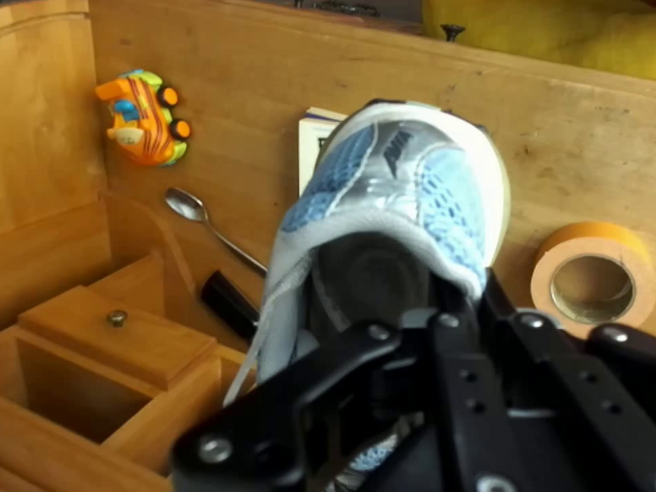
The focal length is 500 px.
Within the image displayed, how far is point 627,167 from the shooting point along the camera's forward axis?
0.476 metres

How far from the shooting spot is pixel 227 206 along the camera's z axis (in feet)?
2.334

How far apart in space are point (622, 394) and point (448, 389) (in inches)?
1.26

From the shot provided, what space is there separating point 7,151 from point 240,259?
310 millimetres

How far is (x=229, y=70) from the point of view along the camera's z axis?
2.065 feet

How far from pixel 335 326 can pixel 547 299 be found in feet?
1.312

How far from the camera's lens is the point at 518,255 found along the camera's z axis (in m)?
0.557

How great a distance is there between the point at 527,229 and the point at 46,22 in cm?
63.2

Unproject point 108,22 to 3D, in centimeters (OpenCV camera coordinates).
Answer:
(-28.5, -29.2, 68.1)

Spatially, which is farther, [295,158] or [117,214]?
[117,214]

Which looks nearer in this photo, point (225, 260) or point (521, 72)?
point (521, 72)

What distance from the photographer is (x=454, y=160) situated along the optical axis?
0.160 metres

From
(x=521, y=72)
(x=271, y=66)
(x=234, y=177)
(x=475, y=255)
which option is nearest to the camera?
(x=475, y=255)

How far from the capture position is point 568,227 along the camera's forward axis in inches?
20.22

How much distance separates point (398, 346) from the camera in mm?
119

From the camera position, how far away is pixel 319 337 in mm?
190

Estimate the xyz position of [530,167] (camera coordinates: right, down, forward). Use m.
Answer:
(0.215, -0.084, 0.517)

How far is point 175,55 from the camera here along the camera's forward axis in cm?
65.6

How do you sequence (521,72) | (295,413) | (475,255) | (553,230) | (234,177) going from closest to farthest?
(295,413)
(475,255)
(521,72)
(553,230)
(234,177)

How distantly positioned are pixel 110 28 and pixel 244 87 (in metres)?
0.209

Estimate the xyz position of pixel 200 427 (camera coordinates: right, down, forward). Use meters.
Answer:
(-0.023, 0.033, 0.092)

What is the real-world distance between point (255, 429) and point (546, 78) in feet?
1.618
